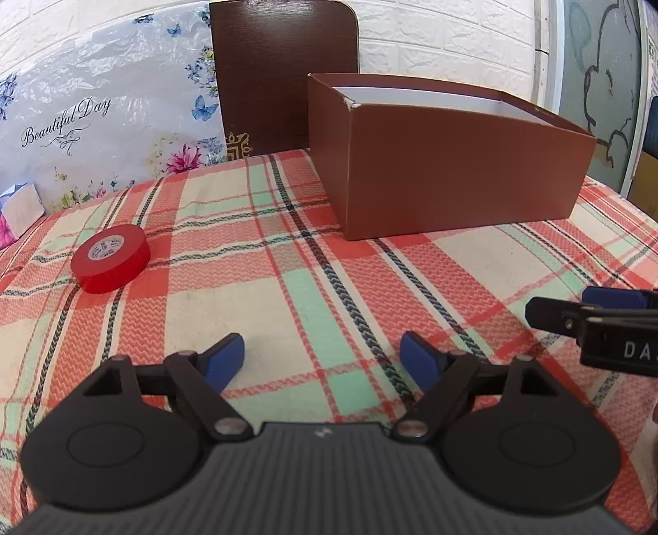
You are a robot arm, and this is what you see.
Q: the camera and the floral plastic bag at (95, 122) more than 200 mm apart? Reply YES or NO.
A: YES
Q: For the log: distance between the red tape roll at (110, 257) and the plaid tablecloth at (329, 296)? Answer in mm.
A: Close to 169 mm.
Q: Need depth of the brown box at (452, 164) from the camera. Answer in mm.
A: The depth is 201 mm.
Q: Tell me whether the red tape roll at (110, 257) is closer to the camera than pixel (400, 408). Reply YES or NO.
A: NO
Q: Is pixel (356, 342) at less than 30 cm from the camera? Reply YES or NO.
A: YES
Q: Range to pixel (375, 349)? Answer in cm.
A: Its depth is about 15.3 cm.
